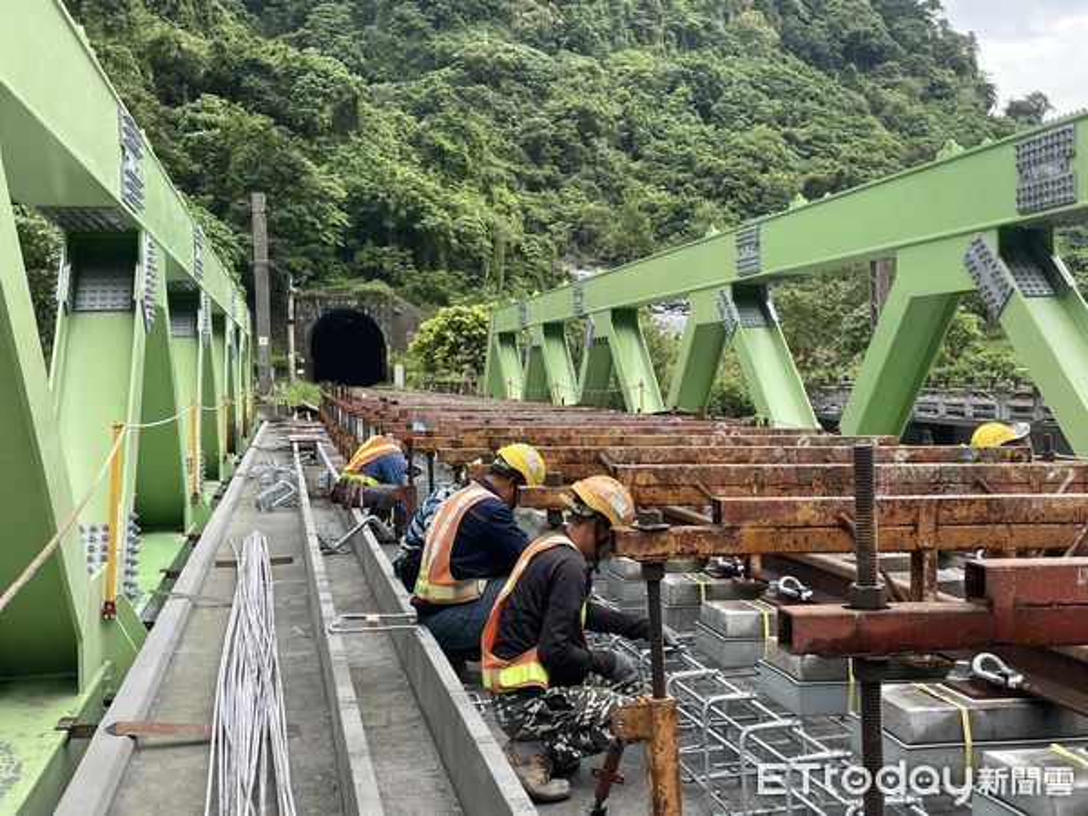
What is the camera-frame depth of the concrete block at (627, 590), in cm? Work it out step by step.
Edge pixels: (605, 590), (645, 590)
Real span across the view ≈ 22.3 cm
Span in pixels = 645 - 605 = 40 px
Focal length ≈ 960 px
Distance = focal length * real span / span in pixels = 960 * 22.3 / 40 = 535.2 cm
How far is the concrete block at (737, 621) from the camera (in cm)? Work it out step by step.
Edge pixels: (697, 619), (776, 619)
Real span across the view ≈ 32.8 cm
Span in pixels = 776 - 697 = 79 px
Distance = focal length * real span / span in pixels = 960 * 32.8 / 79 = 398.6 cm
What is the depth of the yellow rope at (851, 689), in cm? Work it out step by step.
Edge pixels: (852, 658), (852, 714)
Real span across the view ≈ 19.6 cm
Span in pixels = 714 - 658 = 56 px
Distance = focal length * real span / span in pixels = 960 * 19.6 / 56 = 336.0 cm
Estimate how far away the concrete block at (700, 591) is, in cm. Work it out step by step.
Edge pixels: (661, 596), (738, 594)
Real span across the view ≈ 37.2 cm
Span in pixels = sqrt((738 - 661)^2 + (596 - 594)^2) = 77 px
Distance = focal length * real span / span in pixels = 960 * 37.2 / 77 = 463.8 cm
